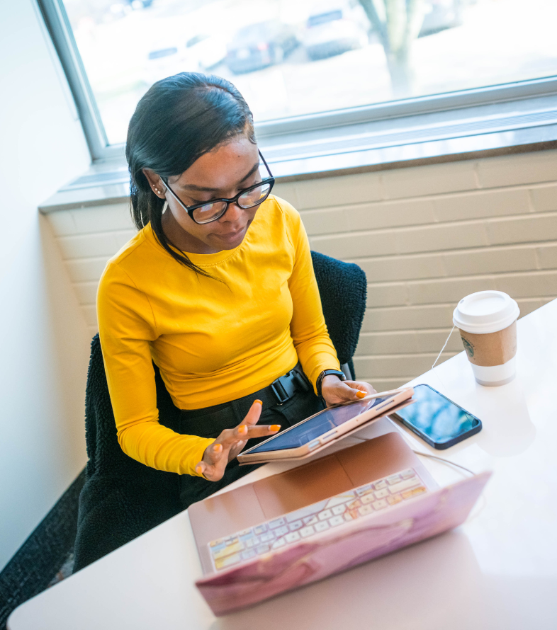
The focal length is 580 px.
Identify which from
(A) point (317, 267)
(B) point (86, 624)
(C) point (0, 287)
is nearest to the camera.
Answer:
(B) point (86, 624)

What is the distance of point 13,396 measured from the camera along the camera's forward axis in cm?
172

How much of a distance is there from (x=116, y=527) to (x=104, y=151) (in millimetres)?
1478

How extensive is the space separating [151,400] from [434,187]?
988mm

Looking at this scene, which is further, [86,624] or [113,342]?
[113,342]

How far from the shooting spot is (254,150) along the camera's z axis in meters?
1.04

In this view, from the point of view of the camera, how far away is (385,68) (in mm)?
1914

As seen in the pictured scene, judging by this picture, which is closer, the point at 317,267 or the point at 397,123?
the point at 317,267

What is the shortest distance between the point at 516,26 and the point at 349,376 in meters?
1.22

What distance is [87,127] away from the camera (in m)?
2.12

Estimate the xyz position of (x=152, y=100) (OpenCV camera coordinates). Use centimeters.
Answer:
(-22, -37, 100)

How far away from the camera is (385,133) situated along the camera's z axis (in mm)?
1820

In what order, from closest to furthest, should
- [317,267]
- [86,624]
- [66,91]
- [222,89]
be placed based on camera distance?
[86,624] → [222,89] → [317,267] → [66,91]

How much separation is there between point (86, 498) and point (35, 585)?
81cm

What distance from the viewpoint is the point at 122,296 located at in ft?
3.56

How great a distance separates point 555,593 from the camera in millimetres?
624

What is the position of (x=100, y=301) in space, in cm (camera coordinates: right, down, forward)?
(-33, -3, 108)

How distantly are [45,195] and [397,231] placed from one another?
3.75 feet

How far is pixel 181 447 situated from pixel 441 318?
1.05m

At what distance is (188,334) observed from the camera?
1140 millimetres

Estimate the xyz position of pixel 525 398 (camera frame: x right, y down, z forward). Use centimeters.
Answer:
(39, 13, 91)

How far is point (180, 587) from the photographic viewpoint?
2.40 feet

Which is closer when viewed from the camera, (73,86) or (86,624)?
(86,624)
